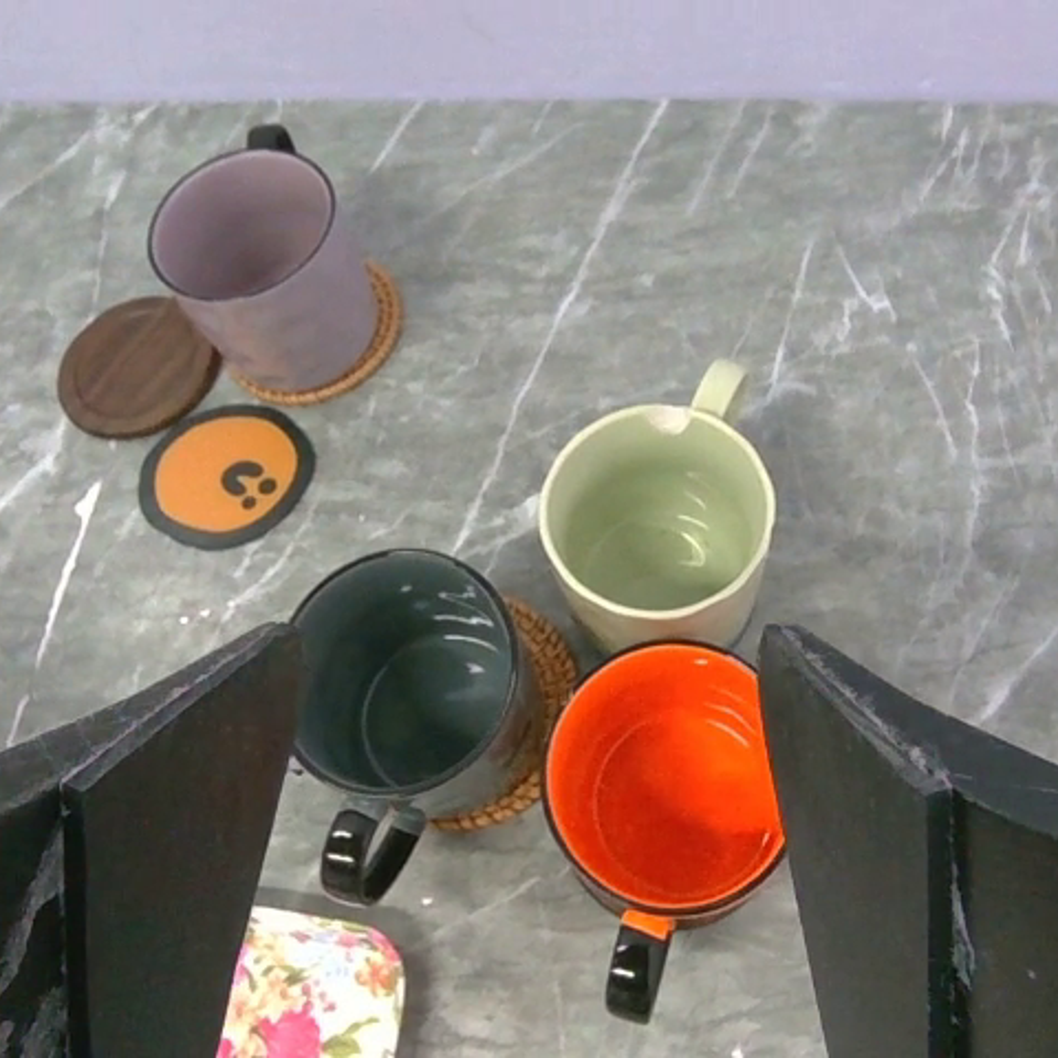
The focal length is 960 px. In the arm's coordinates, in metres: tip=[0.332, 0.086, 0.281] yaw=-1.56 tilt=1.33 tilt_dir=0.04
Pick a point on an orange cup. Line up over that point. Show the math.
Orange cup: at (662, 814)
Spot straight below the gripper: (636, 858)
Offset right in the picture ≈ 0.011 m
Offset up in the picture ≈ 0.017 m
Picture right, in the arm's axes = (cos(yaw), sin(yaw)) = (cos(-1.56), sin(-1.56)) = (0.011, -1.000)
Picture up, in the arm's axes = (-sin(yaw), cos(yaw)) = (1.000, 0.011)
Move = offset right × picture right + offset up × picture up = 0.011 × (0.011, -1.000) + 0.017 × (1.000, 0.011) = (0.017, -0.011) m
New position = tip + move = (0.332, 0.086) + (0.017, -0.011) = (0.349, 0.075) m
Distance to move = √(0.017² + (-0.011)²) = 0.02025 m
Lined up to begin with (within 0.02 m)? 0.02025 ≥ 0.02, so no
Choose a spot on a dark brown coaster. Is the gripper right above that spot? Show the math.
Dark brown coaster: at (137, 373)
Spot straight below the gripper: (636, 858)
Offset right in the picture ≈ -0.263 m
Offset up in the picture ≈ 0.253 m
Picture right, in the arm's axes = (cos(yaw), sin(yaw)) = (cos(-1.56), sin(-1.56)) = (0.011, -1.000)
Picture up, in the arm's axes = (-sin(yaw), cos(yaw)) = (1.000, 0.011)
Move = offset right × picture right + offset up × picture up = -0.263 × (0.011, -1.000) + 0.253 × (1.000, 0.011) = (0.250, 0.266) m
New position = tip + move = (0.332, 0.086) + (0.250, 0.266) = (0.582, 0.352) m
Distance to move = √(0.250² + 0.266²) = 0.365 m
Lined up (within 0.02 m)? 0.365 ≥ 0.02, so no
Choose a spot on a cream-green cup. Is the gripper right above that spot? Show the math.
Cream-green cup: at (655, 512)
Spot straight below the gripper: (636, 858)
Offset right in the picture ≈ 0.014 m
Offset up in the picture ≈ 0.143 m
Picture right, in the arm's axes = (cos(yaw), sin(yaw)) = (cos(-1.56), sin(-1.56)) = (0.011, -1.000)
Picture up, in the arm's axes = (-sin(yaw), cos(yaw)) = (1.000, 0.011)
Move = offset right × picture right + offset up × picture up = 0.014 × (0.011, -1.000) + 0.143 × (1.000, 0.011) = (0.143, -0.012) m
New position = tip + move = (0.332, 0.086) + (0.143, -0.012) = (0.475, 0.074) m
Distance to move = √(0.143² + (-0.012)²) = 0.144 m
Lined up (within 0.02 m)? 0.144 ≥ 0.02, so no
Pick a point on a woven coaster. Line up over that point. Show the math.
Woven coaster: at (389, 303)
Spot straight below the gripper: (636, 858)
Offset right in the picture ≈ -0.126 m
Offset up in the picture ≈ 0.287 m
Picture right, in the arm's axes = (cos(yaw), sin(yaw)) = (cos(-1.56), sin(-1.56)) = (0.011, -1.000)
Picture up, in the arm's axes = (-sin(yaw), cos(yaw)) = (1.000, 0.011)
Move = offset right × picture right + offset up × picture up = -0.126 × (0.011, -1.000) + 0.287 × (1.000, 0.011) = (0.286, 0.129) m
New position = tip + move = (0.332, 0.086) + (0.286, 0.129) = (0.618, 0.215) m
Distance to move = √(0.286² + 0.129²) = 0.314 m
Lined up to begin with (within 0.02 m)? 0.314 ≥ 0.02, so no
